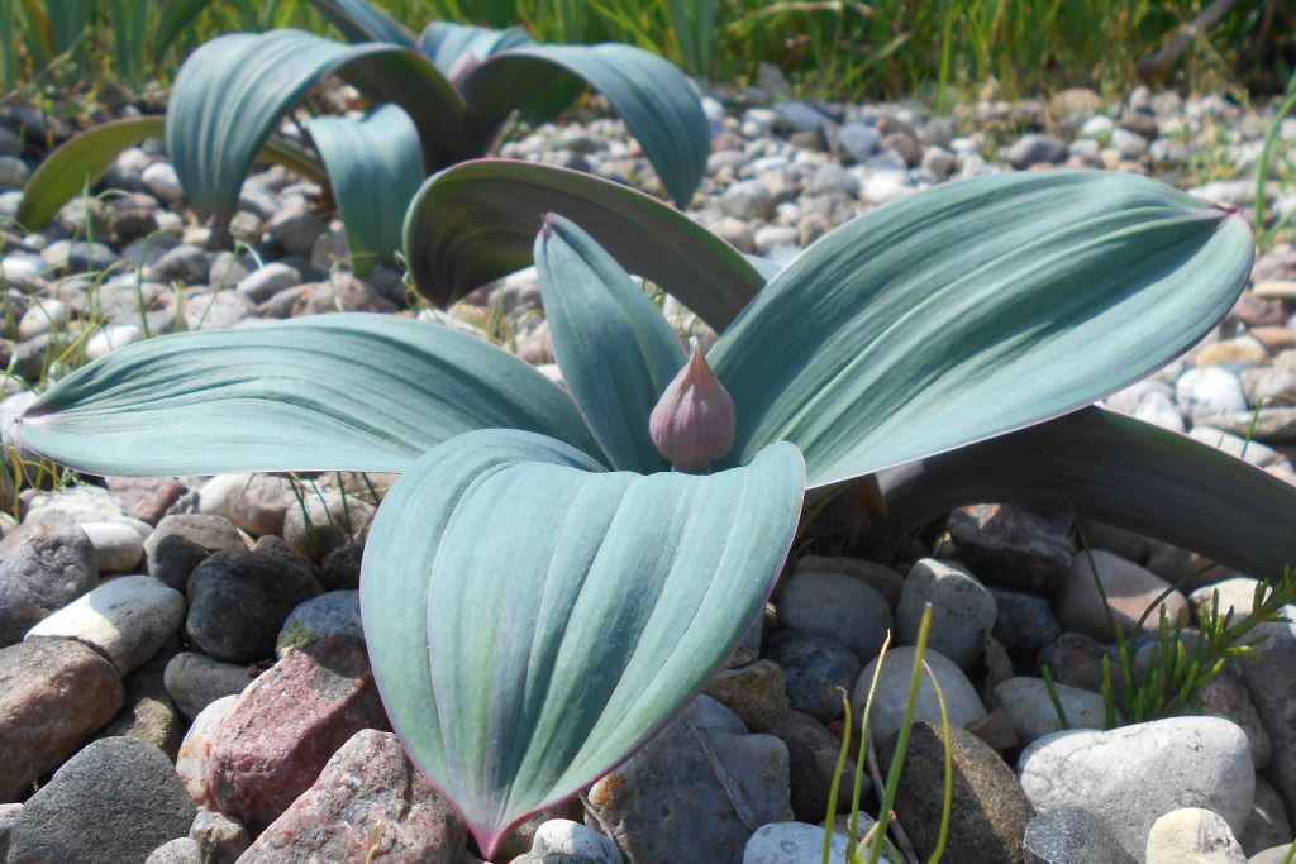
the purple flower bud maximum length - 3.2 centimeters.
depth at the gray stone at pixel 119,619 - 50.1 centimeters.
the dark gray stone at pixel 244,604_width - 3.1 centimeters.
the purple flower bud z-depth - 44.9 centimeters.
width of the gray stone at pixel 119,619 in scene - 2.5 centimeters.
